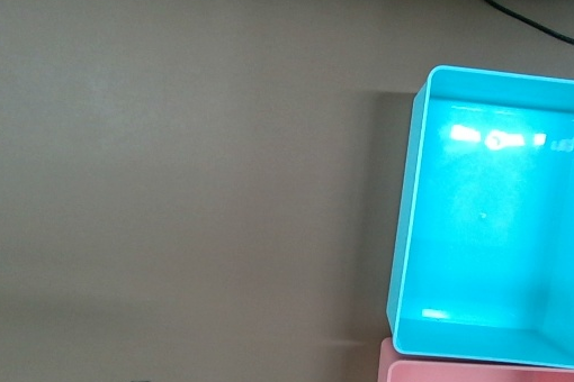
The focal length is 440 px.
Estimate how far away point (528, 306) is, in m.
0.605
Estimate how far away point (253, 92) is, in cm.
55.9
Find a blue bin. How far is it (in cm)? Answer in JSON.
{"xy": [523, 161], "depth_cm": 57.8}
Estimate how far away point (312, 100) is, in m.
0.561
